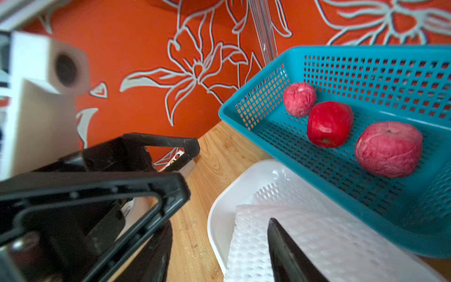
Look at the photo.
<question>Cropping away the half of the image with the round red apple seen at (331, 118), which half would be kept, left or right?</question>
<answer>left</answer>
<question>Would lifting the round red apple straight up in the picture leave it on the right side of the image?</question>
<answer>yes</answer>
